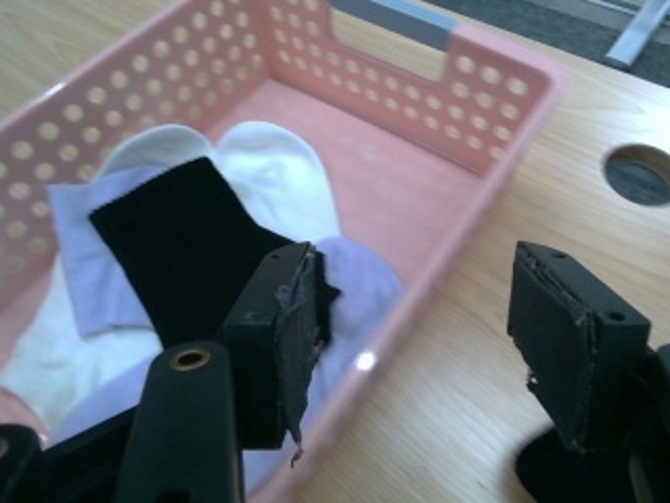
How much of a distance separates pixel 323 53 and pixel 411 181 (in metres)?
0.102

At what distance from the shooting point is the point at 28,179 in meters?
0.242

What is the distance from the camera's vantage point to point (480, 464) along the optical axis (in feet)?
0.662

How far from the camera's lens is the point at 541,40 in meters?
1.215

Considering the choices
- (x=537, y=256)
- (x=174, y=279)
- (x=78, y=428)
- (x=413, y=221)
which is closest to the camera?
(x=537, y=256)

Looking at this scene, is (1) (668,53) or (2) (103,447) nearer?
(2) (103,447)

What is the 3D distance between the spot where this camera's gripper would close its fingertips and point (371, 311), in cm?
12.6

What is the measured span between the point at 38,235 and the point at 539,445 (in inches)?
10.89

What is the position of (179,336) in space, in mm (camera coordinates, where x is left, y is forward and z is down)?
(77, 234, 43)

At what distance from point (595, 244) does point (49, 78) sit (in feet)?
1.350

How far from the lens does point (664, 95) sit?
0.295 m

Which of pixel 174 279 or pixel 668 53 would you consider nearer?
pixel 174 279

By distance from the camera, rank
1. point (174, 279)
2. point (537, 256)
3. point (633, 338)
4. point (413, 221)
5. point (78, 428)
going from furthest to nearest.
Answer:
point (413, 221) > point (174, 279) > point (78, 428) > point (537, 256) > point (633, 338)

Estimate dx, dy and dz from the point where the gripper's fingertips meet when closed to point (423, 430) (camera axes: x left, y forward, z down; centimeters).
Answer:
(-2.4, 10.1, 7.6)

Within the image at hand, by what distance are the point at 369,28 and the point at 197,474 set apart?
1.209 ft

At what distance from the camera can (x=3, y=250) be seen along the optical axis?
0.819 ft

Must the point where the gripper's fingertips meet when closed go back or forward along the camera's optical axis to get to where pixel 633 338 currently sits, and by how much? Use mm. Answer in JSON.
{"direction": "back", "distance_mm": 46}

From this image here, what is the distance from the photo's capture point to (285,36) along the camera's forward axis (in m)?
0.306

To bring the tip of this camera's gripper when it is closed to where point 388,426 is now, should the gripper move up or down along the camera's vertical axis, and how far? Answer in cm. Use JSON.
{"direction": "down", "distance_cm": 7.5}

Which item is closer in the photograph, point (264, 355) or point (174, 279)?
point (264, 355)

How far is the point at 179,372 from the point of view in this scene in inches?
2.66

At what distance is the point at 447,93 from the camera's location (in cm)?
25.3

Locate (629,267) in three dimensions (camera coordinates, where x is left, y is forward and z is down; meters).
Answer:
(-0.163, 0.238, 0.009)

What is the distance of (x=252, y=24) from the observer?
12.00 inches

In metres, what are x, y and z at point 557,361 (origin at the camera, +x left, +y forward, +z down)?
(-0.040, 0.077, 0.019)

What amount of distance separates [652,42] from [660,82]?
0.156 m

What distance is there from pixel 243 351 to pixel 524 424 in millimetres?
182
